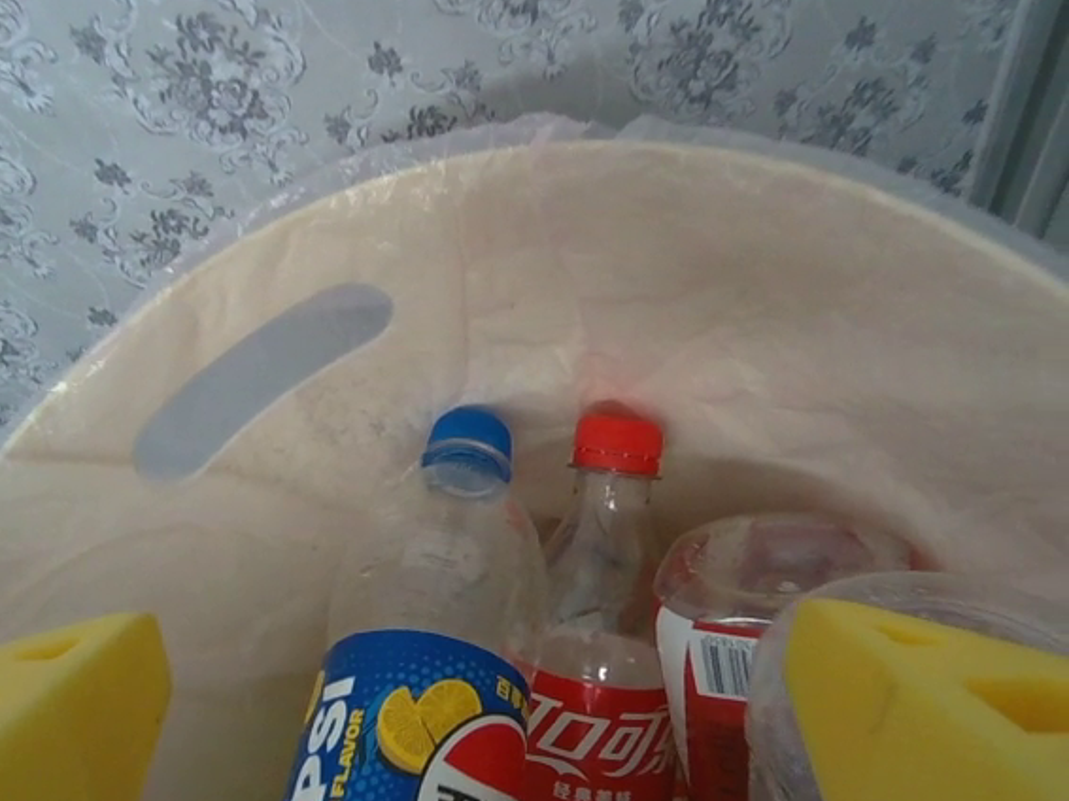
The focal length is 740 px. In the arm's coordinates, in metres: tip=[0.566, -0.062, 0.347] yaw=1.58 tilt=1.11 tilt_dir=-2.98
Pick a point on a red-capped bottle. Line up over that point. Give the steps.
Red-capped bottle: at (601, 747)
Where the gripper would land: (647, 793)
Gap right in the picture ≈ -0.010 m
Gap up in the picture ≈ 0.011 m
Picture right, in the arm's axes = (cos(yaw), sin(yaw)) = (cos(1.58), sin(1.58)) = (-0.009, 1.000)
Picture up, in the arm's axes = (-sin(yaw), cos(yaw)) = (-1.000, -0.009)
Move = gap right × picture right + gap up × picture up = -0.010 × (-0.009, 1.000) + 0.011 × (-1.000, -0.009) = (-0.011, -0.010) m
Target = tip + move = (0.566, -0.062) + (-0.011, -0.010) = (0.555, -0.072) m
Distance to move = √((-0.011)² + (-0.010)²) = 0.015 m
Lined up before the move (within 0.02 m)? 0.015 < 0.02, so yes
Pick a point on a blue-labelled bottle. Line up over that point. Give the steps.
Blue-labelled bottle: at (416, 720)
Where the gripper would land: (647, 793)
Gap right in the picture ≈ -0.039 m
Gap up in the picture ≈ 0.007 m
Picture right, in the arm's axes = (cos(yaw), sin(yaw)) = (cos(1.58), sin(1.58)) = (-0.009, 1.000)
Picture up, in the arm's axes = (-sin(yaw), cos(yaw)) = (-1.000, -0.009)
Move = gap right × picture right + gap up × picture up = -0.039 × (-0.009, 1.000) + 0.007 × (-1.000, -0.009) = (-0.007, -0.039) m
Target = tip + move = (0.566, -0.062) + (-0.007, -0.039) = (0.559, -0.101) m
Distance to move = √((-0.007)² + (-0.039)²) = 0.040 m
Lined up before the move (within 0.02 m)? 0.040 ≥ 0.02, so no
